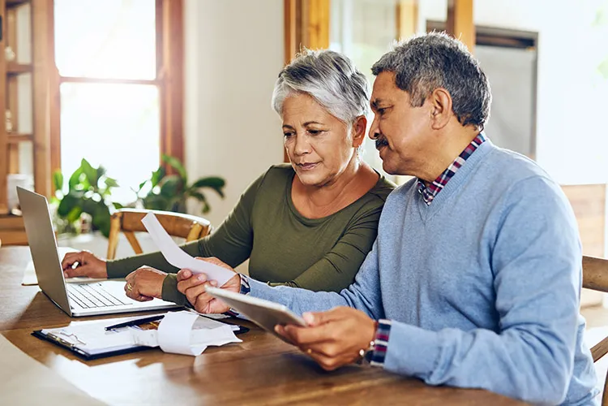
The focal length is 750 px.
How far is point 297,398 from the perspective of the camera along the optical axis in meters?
1.11

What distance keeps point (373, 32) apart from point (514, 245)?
2215 millimetres

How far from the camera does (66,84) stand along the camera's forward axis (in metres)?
4.62

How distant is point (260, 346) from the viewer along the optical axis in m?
1.42

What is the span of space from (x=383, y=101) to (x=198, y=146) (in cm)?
320

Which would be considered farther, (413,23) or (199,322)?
(413,23)

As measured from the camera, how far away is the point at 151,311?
1.76 m

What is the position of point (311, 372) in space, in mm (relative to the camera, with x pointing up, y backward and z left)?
(-283, -1248, -13)

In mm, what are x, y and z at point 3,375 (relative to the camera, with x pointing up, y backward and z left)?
(-290, -1256, 505)

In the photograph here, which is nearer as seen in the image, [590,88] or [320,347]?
[320,347]

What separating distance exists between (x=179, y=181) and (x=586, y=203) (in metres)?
2.41

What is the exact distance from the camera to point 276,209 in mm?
2186

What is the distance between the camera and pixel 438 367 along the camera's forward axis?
1.18 m

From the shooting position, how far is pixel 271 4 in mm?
3904

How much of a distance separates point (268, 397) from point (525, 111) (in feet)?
10.3

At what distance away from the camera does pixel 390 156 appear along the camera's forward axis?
63.2 inches

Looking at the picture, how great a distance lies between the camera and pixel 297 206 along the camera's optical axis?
2141mm

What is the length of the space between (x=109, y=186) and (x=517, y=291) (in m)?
3.50

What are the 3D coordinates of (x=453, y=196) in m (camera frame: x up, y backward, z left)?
(0.01, -1.50, -0.30)

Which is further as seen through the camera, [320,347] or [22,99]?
[22,99]

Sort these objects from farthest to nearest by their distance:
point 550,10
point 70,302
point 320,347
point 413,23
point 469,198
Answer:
point 550,10
point 413,23
point 70,302
point 469,198
point 320,347

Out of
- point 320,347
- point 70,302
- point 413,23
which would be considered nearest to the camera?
point 320,347

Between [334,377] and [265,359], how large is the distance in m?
0.16
